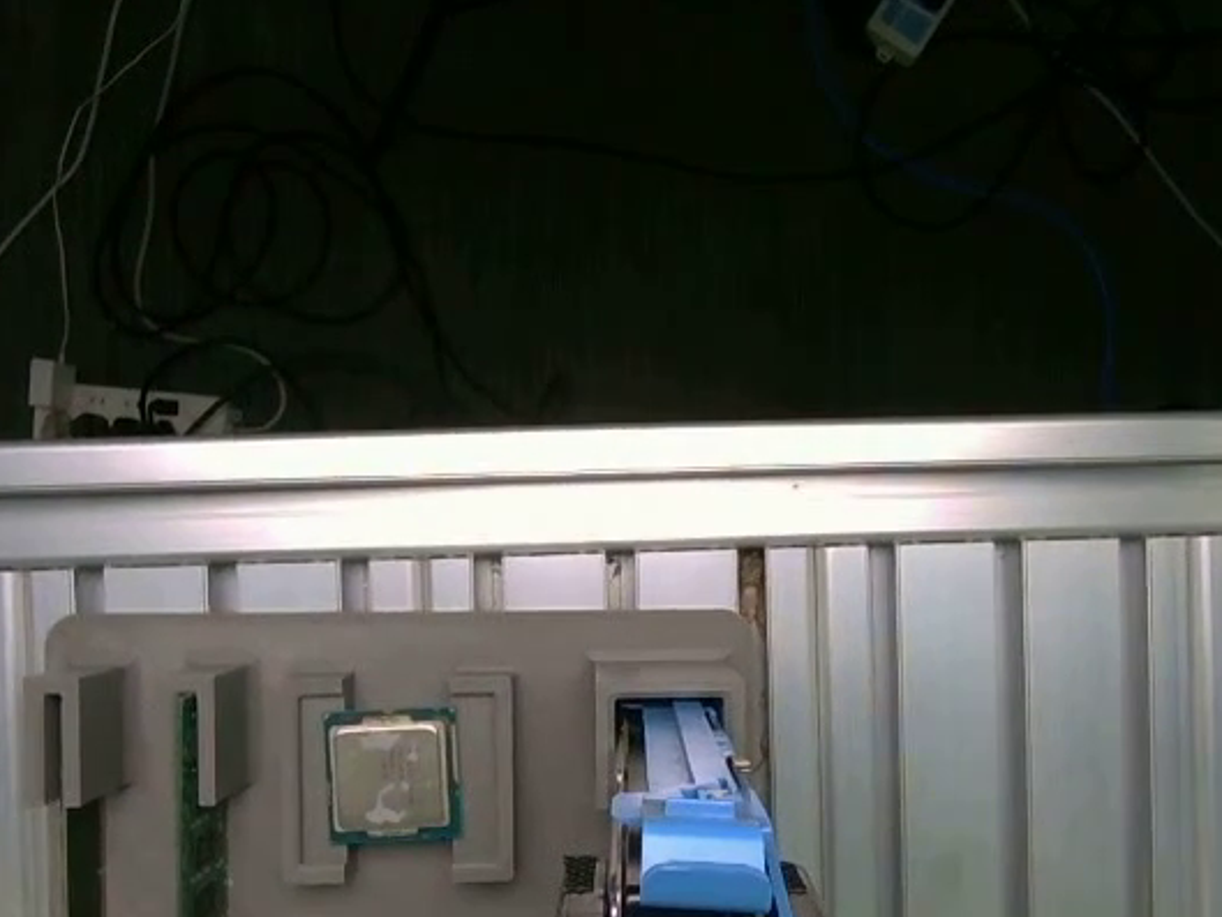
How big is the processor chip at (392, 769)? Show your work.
Physical size ≈ 3.6 cm
Endpoints: (389, 714), (396, 841)
Size in pixels = √((396 − 389)² + (841 − 714)²) = 127 px
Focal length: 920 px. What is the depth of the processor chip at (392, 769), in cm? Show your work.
Distance from the camera = focal length × physical size / size in pixels = 920 × 3.6 / 127 = 26.1 cm
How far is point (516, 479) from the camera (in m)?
0.276
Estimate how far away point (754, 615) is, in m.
0.283
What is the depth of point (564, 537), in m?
0.277
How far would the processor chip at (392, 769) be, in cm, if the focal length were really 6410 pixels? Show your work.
Distance from the camera = focal length × physical size / size in pixels = 6410 × 3.6 / 127 = 181.7 cm
